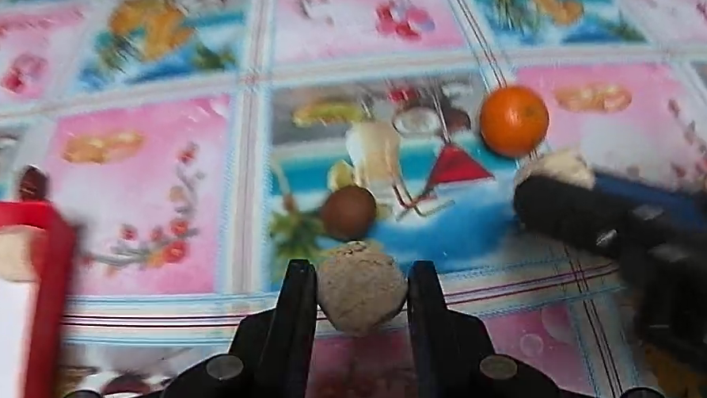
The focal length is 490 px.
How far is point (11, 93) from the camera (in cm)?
29.4
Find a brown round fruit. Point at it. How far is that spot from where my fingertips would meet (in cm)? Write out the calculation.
Where the fingertips would meet: pixel (360, 276), depth ≈ 13.1 cm
Brown round fruit: pixel (347, 214), depth ≈ 19.9 cm
Forward = object depth − fingertip depth = 19.9 − 13.1 = 6.8 cm
Right of the fingertips ≈ -0.5 cm
Down from the fingertips ≈ -0.8 cm
Straight-line distance = √(forward² + right² + down²) = √(6.8² + (-0.5)² + (-0.8)²) = 6.9 cm
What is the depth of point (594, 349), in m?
0.17
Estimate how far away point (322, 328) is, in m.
0.18
